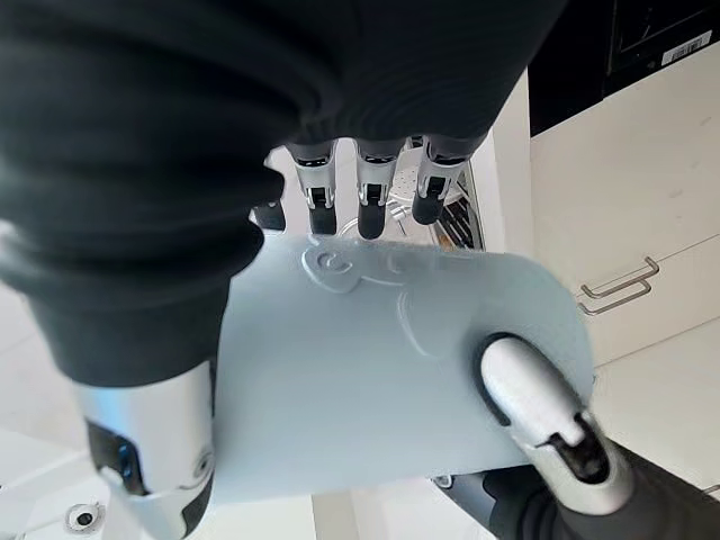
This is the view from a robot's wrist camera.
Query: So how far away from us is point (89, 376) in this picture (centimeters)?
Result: Roughly 6.4 centimeters.
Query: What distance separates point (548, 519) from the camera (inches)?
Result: Roughly 5.1 inches.
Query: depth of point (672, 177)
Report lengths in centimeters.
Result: Roughly 50.6 centimeters.
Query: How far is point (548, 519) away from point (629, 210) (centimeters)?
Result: Roughly 59.1 centimeters.
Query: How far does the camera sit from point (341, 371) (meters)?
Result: Roughly 0.105 meters.
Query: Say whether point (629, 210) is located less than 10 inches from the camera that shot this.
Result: No.
